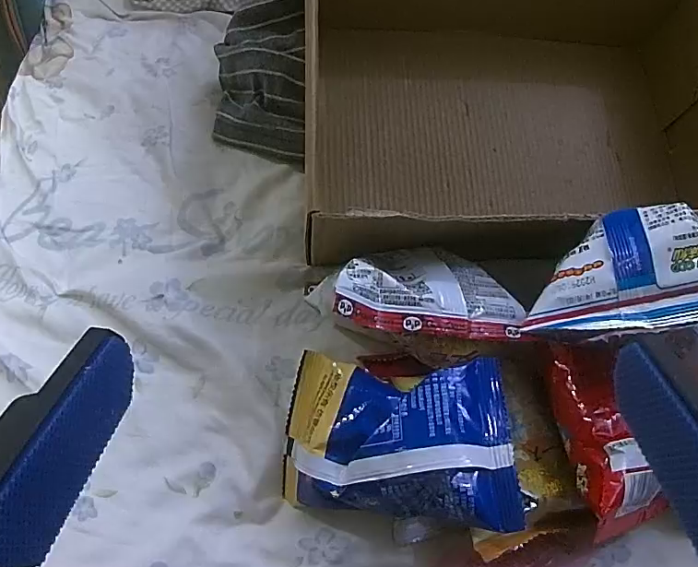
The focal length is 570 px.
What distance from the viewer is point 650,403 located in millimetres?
95

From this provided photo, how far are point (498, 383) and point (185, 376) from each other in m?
0.162

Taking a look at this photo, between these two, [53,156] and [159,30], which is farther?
[159,30]

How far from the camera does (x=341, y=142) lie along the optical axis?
359mm

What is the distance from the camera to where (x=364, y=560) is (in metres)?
0.242

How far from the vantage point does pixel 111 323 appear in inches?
12.03

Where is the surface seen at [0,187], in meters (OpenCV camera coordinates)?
(-0.265, -0.060, 0.369)

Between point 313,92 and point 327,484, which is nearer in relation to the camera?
point 327,484

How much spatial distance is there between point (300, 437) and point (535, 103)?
0.285m

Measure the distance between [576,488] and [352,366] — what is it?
0.116 meters

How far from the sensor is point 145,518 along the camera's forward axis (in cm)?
25.0

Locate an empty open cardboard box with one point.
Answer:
(499, 100)

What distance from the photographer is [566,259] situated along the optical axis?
237 millimetres

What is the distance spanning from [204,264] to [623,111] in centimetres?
32.3

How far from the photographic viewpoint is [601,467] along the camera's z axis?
21.2cm

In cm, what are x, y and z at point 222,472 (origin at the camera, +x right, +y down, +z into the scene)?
(-6.2, 9.5, 26.7)

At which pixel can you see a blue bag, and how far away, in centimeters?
(416, 442), 21.2 centimeters

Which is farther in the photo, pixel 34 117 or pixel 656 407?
pixel 34 117

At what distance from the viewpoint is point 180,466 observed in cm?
26.7
